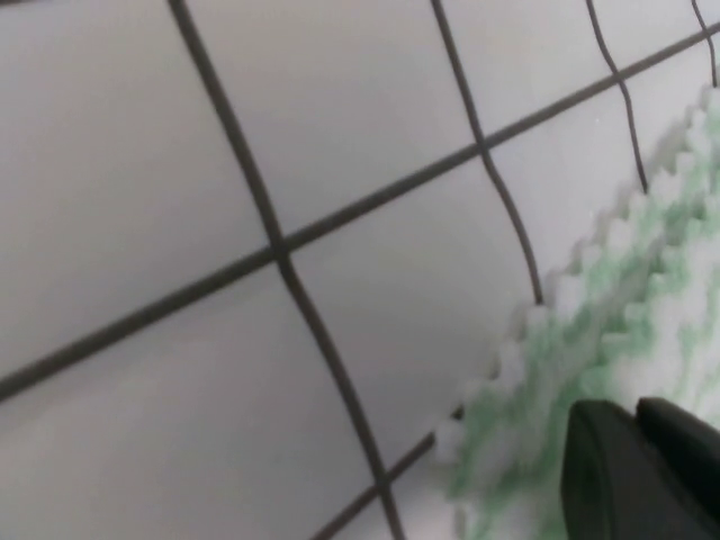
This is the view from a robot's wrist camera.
Prompt: Which of pixel x=630, y=86 and pixel x=552, y=494 is at the front, depth-wise?
Response: pixel x=552, y=494

Prompt: Which of pixel x=416, y=225 and pixel x=698, y=92 is at the front, depth-wise?
Response: pixel x=416, y=225

Prompt: Which of pixel x=428, y=107 and pixel x=81, y=66 is at the front, depth-wise?
Response: pixel x=81, y=66

